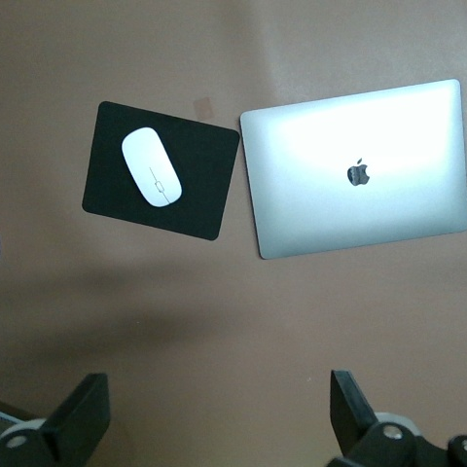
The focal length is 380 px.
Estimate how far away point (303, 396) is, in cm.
58.6
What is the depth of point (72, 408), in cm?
12.1
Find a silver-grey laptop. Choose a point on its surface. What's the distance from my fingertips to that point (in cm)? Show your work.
Where the fingertips would meet: pixel (221, 380), depth ~ 16.4 cm
Silver-grey laptop: pixel (362, 169), depth ~ 52.6 cm
Forward = object depth - fingertip depth = 52.6 - 16.4 = 36.2 cm
Right of the fingertips ~ 17.4 cm
Down from the fingertips ~ -15.7 cm
Total distance = sqrt(forward**2 + right**2 + down**2) = sqrt(36.2**2 + 17.4**2 + (-15.7)**2) = 43.1 cm
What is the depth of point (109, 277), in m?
0.570
